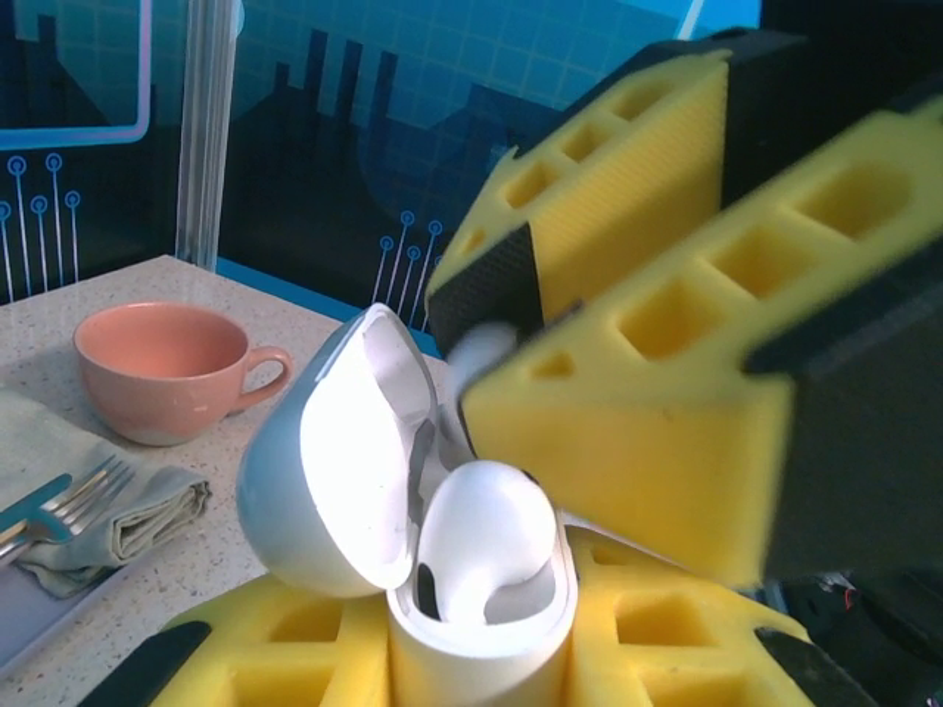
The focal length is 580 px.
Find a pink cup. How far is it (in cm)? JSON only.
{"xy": [165, 367], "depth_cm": 46.9}
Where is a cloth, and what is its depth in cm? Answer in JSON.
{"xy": [44, 448], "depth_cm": 37.0}
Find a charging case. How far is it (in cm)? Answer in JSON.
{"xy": [342, 472], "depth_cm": 5.8}
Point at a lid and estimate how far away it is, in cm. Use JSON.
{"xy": [369, 430], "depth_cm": 6.9}
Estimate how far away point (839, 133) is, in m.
0.10
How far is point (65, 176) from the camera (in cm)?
55.8
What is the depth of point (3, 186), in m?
0.51
